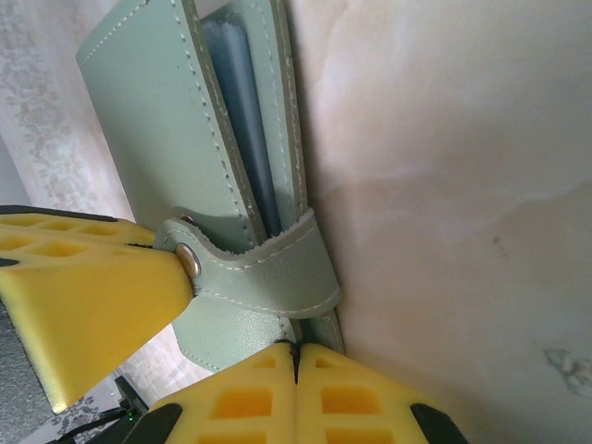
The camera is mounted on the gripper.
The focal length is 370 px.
Q: Which is at a greater distance from the camera, the surface at x=561, y=304 or the surface at x=65, y=345?
A: It's the surface at x=65, y=345.
Q: Along the viewing direction, how far away is the surface at x=81, y=26? A rough figure will do.
A: That's 14 centimetres.
Q: Need to know the nearer one: the surface at x=437, y=216 or the surface at x=95, y=351.
A: The surface at x=437, y=216 is closer.
Q: How far off is the surface at x=202, y=134 from whoever took this picture? A rough figure will do.
A: Approximately 7 centimetres.
